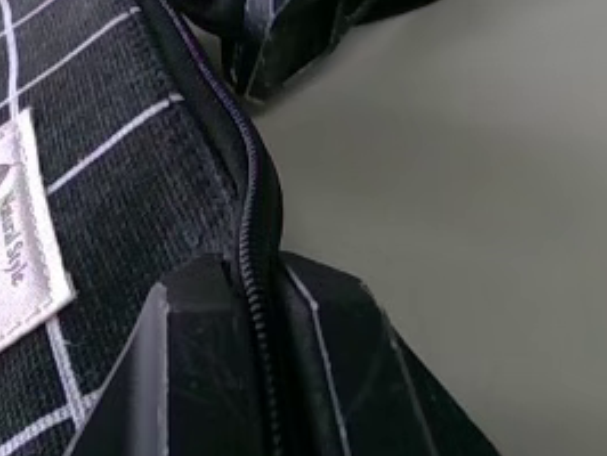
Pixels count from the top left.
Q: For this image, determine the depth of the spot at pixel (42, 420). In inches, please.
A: 4.3 inches
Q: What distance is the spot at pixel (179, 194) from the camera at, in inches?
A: 4.8 inches
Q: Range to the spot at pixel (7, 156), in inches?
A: 5.8 inches
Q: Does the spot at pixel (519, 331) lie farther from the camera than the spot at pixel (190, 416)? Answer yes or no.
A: yes
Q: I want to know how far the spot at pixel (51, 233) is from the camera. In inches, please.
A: 5.1 inches
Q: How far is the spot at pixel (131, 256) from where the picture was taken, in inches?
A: 4.7 inches
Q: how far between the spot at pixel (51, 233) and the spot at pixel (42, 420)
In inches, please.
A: 1.2 inches
